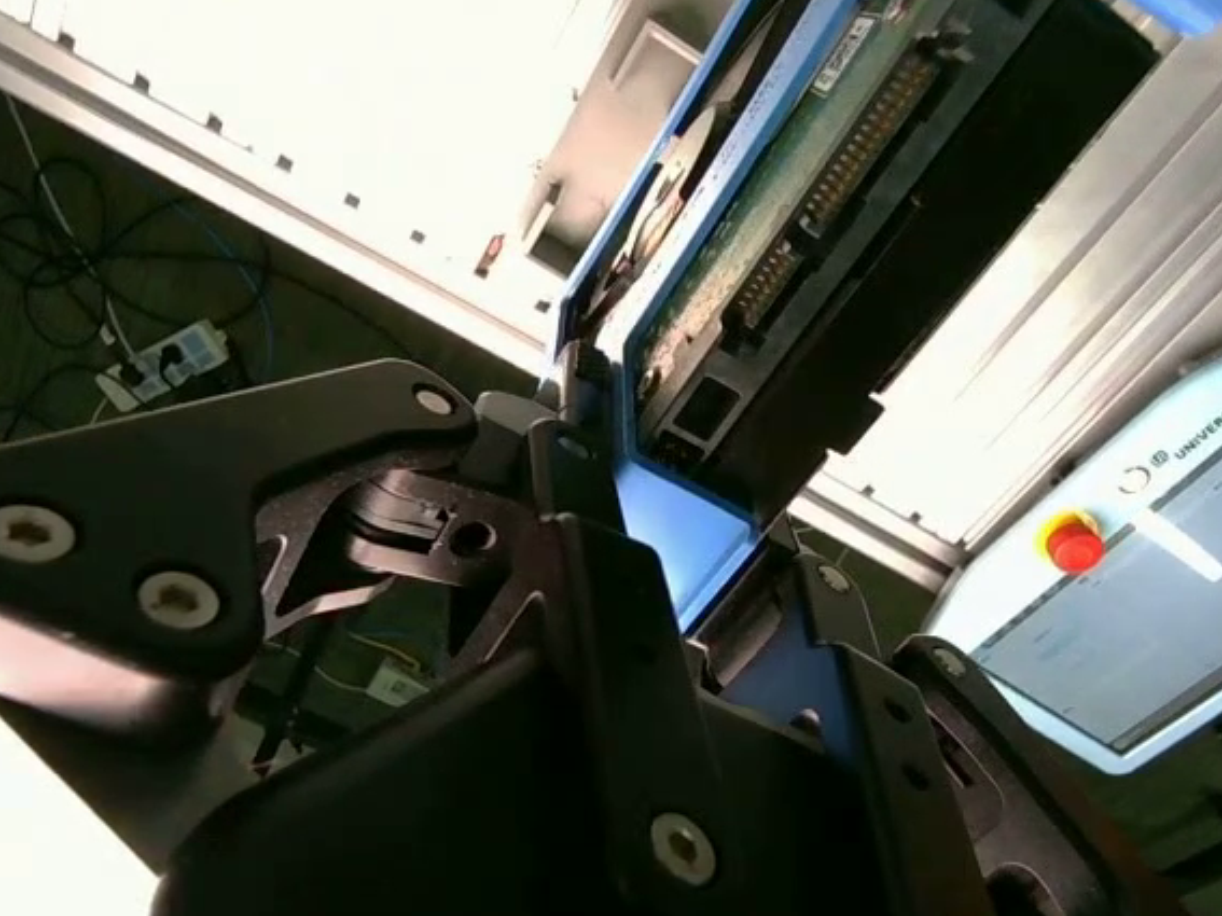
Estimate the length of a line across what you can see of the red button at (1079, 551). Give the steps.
Physical span ≈ 3.1 cm
Opposite edges: (1056, 528), (1094, 566)
Span in the image = √((1094 − 1056)² + (566 − 528)²) = 54 px
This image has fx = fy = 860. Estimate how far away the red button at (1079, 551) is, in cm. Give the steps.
Distance = focal length × physical span / span in the image = 860 × 3.1 / 54 = 49.4 cm
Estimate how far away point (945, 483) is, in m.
0.540
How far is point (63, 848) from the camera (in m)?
0.064
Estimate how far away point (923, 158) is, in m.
0.110
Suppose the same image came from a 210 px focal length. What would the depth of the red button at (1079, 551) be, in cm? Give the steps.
Distance = focal length × physical span / span in the image = 210 × 3.1 / 54 = 12.1 cm
